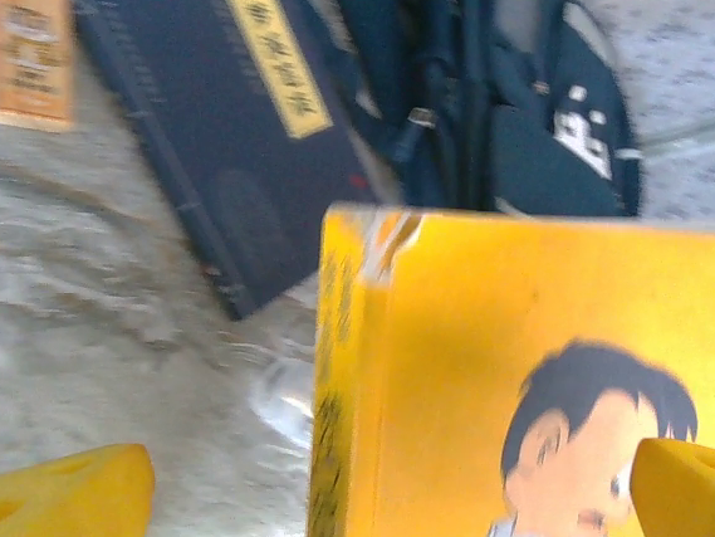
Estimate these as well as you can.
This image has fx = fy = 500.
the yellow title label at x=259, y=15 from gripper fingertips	28.7 cm.
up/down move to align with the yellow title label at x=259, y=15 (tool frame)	Up 9.0 cm.
